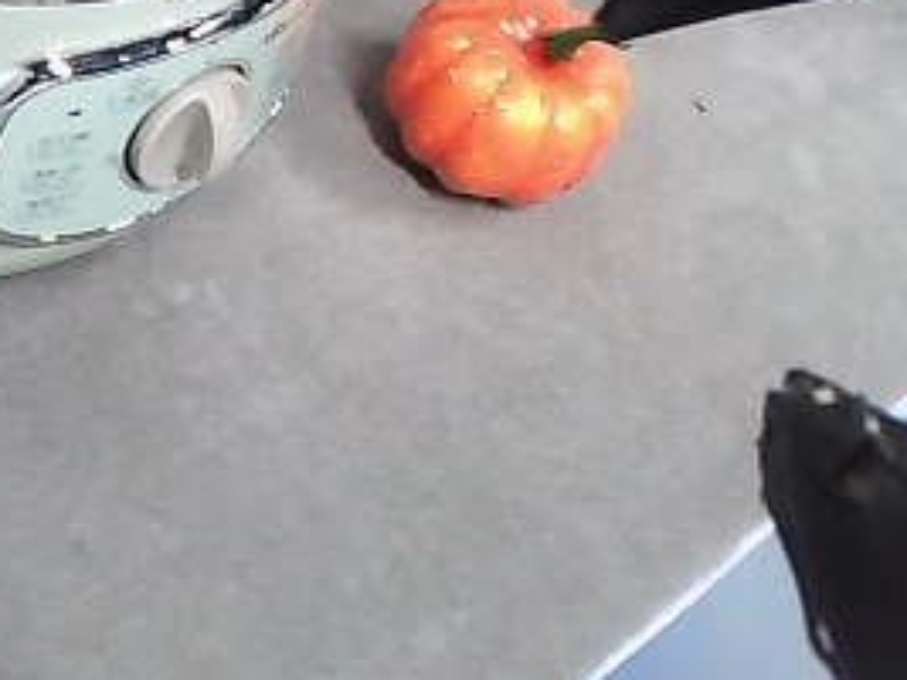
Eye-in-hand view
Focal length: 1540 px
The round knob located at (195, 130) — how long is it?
Roughly 3.9 cm.
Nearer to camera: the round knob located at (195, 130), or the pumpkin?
The round knob.
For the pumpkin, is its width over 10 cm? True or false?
False.
